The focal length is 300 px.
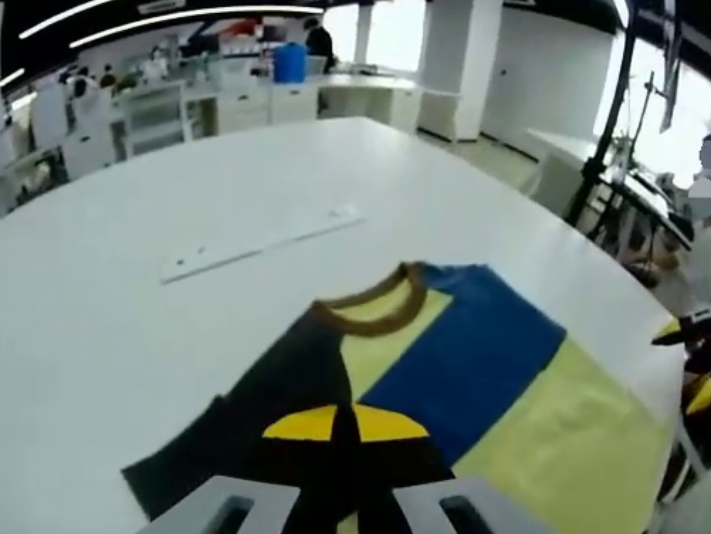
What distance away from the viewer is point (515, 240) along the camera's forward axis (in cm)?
45.7

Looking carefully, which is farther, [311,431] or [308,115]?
[308,115]

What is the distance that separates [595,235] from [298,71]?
8.018ft

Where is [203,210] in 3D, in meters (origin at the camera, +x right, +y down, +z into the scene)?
(-0.243, -0.093, 0.436)

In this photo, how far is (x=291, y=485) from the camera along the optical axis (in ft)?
0.19

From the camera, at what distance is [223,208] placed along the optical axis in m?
0.45

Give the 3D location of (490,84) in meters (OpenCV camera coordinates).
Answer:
(2.160, -2.917, 3.813)

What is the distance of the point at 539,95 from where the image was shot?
327.6 centimetres

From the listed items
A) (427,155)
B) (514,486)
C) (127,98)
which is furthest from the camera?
(127,98)

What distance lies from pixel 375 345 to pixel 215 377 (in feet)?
0.49

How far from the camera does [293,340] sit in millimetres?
269

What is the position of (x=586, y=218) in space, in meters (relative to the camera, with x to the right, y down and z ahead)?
(2.415, -0.540, 2.435)

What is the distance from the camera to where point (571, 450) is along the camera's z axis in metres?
0.19

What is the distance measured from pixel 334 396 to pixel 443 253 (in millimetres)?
256

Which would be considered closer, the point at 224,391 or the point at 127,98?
the point at 224,391

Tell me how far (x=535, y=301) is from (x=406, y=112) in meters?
2.90

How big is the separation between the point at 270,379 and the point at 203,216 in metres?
0.31

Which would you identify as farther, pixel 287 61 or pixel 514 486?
pixel 287 61

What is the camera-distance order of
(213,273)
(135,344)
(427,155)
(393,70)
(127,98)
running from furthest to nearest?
(393,70) > (127,98) > (427,155) > (213,273) > (135,344)

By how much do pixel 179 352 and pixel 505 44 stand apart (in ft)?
17.34

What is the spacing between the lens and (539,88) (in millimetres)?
3221

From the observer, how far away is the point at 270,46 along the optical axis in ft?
13.05

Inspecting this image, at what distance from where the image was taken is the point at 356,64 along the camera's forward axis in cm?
398.8
